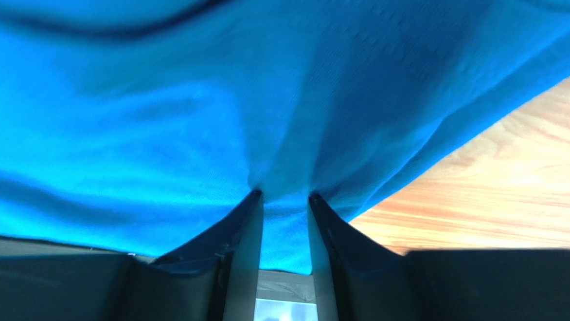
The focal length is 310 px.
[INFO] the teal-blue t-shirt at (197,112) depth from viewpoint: 107 millimetres.
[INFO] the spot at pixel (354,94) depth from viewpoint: 98 millimetres.
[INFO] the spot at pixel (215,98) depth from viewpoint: 101 millimetres.
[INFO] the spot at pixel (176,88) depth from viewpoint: 99 millimetres.
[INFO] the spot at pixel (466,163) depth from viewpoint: 126 millimetres.
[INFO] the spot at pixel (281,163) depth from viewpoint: 128 millimetres.
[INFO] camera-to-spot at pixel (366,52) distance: 88 millimetres.
